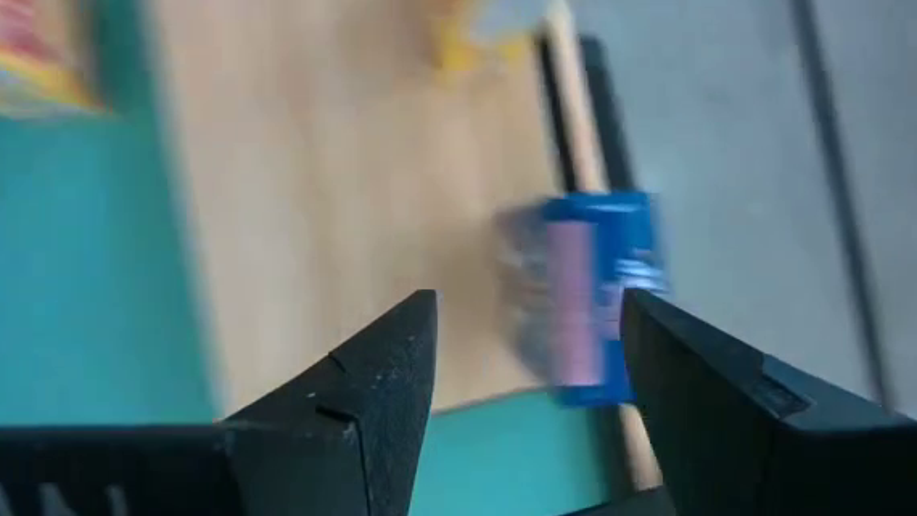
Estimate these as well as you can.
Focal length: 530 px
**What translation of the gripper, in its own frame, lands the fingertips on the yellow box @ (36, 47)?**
left 8.5 in / up 2.0 in / forward 5.8 in

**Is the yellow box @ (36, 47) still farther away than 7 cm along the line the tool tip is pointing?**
yep

